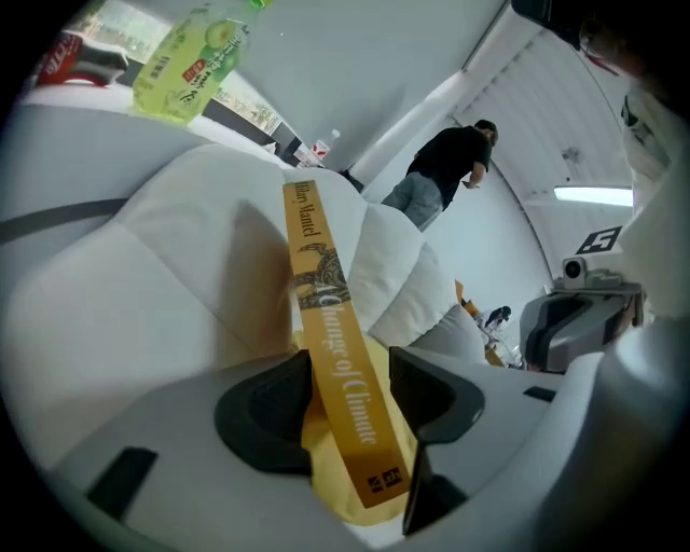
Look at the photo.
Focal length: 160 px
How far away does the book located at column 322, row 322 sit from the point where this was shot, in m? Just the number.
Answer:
0.086
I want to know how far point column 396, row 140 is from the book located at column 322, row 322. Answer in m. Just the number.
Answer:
1.802
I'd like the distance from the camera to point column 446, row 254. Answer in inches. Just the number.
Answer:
98.3
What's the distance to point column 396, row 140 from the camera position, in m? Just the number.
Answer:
1.265
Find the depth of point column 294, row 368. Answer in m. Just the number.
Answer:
0.066
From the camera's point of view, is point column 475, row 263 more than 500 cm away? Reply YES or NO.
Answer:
NO
